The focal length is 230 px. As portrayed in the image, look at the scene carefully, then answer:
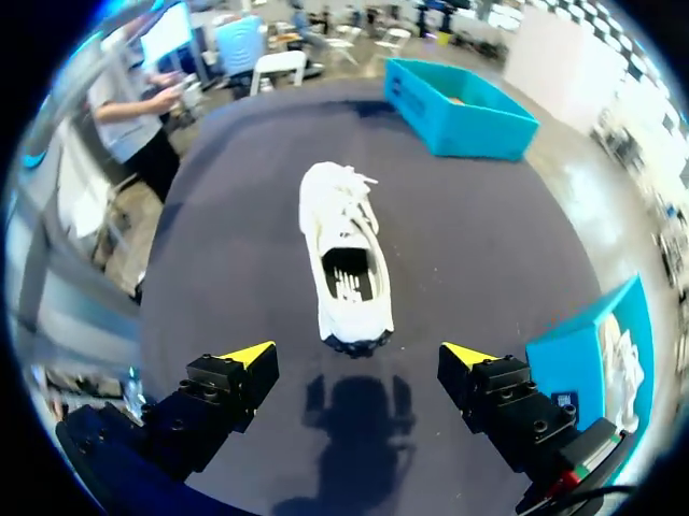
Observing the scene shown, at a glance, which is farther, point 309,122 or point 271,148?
point 309,122

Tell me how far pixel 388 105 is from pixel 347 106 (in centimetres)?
12.1

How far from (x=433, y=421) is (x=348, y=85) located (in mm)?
947

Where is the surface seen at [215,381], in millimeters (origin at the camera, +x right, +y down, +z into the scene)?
(-54, 44, 64)

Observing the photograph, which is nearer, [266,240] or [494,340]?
[494,340]

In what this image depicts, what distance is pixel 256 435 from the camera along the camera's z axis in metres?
0.210

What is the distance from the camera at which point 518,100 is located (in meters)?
0.827

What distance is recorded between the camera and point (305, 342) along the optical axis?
273mm

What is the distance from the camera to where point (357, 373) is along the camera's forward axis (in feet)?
0.845

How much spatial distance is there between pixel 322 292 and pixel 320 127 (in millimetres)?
464

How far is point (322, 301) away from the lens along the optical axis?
0.671ft

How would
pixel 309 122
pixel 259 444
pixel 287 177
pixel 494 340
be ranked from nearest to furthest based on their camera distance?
pixel 259 444
pixel 494 340
pixel 287 177
pixel 309 122

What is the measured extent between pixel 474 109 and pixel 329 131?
330mm

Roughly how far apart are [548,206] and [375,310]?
20.60 inches

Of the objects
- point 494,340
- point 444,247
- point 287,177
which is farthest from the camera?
point 287,177

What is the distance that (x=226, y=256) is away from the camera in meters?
0.325

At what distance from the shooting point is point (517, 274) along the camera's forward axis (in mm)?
319

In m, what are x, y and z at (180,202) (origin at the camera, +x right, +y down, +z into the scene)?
(-0.409, -0.141, 0.384)

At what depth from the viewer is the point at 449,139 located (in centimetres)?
39.4

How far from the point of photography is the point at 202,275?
1.014ft

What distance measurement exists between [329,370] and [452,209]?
32.8cm

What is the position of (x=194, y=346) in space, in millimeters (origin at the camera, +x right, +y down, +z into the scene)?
(-249, 124, 258)
